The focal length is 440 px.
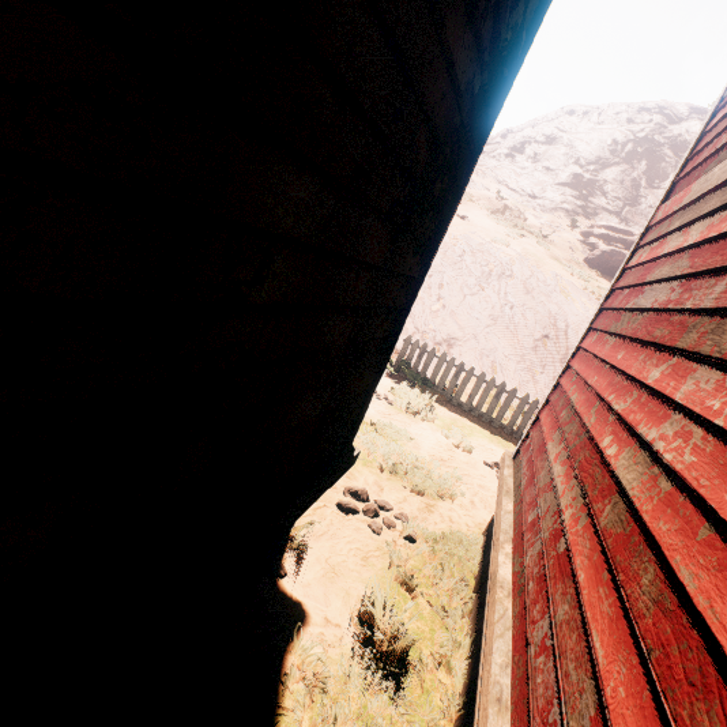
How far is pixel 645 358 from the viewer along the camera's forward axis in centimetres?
255

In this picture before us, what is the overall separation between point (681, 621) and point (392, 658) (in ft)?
7.92

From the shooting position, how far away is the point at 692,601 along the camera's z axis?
46.8 inches

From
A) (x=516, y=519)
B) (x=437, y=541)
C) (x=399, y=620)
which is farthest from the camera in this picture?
(x=437, y=541)

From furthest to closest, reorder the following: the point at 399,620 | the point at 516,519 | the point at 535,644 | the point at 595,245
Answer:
the point at 595,245
the point at 516,519
the point at 399,620
the point at 535,644

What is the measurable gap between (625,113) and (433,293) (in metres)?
35.8

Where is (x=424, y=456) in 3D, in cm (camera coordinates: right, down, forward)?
(90, 140, 651)

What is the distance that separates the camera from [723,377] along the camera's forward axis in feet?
5.43

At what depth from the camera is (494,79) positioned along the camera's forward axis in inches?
98.0

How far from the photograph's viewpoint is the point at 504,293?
1456 centimetres

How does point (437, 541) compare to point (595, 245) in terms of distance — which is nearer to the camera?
point (437, 541)

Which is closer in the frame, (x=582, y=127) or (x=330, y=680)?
(x=330, y=680)

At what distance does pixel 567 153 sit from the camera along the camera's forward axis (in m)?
33.8

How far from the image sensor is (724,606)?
3.56ft

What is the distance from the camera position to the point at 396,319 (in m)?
3.05

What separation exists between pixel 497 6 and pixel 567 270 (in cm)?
1749

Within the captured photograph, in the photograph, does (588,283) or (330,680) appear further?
(588,283)

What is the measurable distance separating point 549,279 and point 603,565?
1559cm

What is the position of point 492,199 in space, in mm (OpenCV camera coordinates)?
(7723, -9821, 26660)

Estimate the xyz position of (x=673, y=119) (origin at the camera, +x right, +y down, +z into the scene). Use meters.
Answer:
(25.50, -20.07, 37.16)

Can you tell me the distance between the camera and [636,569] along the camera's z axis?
1.53 meters

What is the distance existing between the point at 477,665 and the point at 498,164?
1461 inches

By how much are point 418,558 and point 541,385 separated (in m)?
9.52
